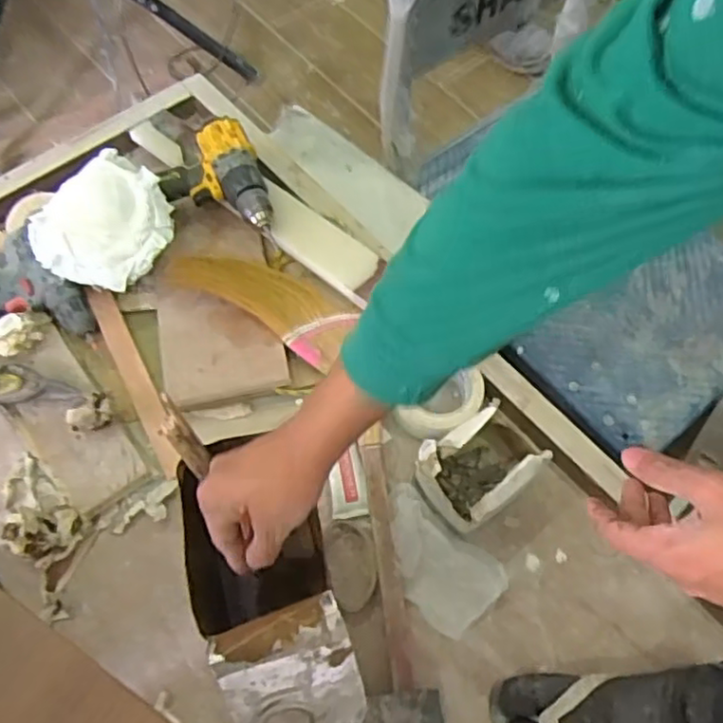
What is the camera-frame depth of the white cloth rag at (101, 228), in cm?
80.4
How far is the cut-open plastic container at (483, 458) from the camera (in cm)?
77.7
